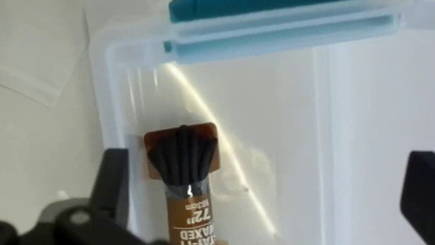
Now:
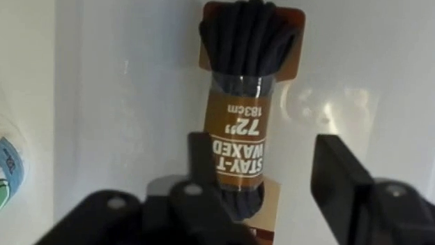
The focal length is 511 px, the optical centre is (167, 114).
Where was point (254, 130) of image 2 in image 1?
[206, 216]
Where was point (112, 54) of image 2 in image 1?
[74, 184]
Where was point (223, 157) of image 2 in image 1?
[190, 240]
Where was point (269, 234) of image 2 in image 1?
out of view
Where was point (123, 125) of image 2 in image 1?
hidden
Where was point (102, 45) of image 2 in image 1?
[63, 179]
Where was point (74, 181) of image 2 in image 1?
out of view
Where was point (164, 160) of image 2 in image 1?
out of view
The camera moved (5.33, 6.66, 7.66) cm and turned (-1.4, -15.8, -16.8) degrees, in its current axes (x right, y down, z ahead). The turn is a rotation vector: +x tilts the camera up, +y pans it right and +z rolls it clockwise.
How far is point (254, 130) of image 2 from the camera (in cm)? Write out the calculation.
Match in image 1: (206, 216)
Lens distortion: small
Corrected for the turn = (206, 216) rotated by (1.4, 15.8, 16.8) degrees = (320, 237)
Shift in y = 237 - 130 = 107 px
Pixels from centre = 237 - 114 = 123 px
Depth = (focal length × move down - pixels from centre × move ahead) / shift = (511 × 6.66 - 123 × 7.66) / 107 = (3403.26 - 942.18) / 107 = 2461.08 / 107 = 23.0 cm
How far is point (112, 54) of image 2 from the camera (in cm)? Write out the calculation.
Match in image 1: (74, 184)
Lens distortion: small
Corrected for the turn = (74, 184) rotated by (1.4, 15.8, 16.8) degrees = (200, 161)
Shift in y = 161 - 54 = 107 px
Pixels from centre = 161 - 114 = 47 px
Depth = (focal length × move down - pixels from centre × move ahead) / shift = (511 × 6.66 - 47 × 7.66) / 107 = (3403.26 - 360.02) / 107 = 3043.24 / 107 = 28.4 cm
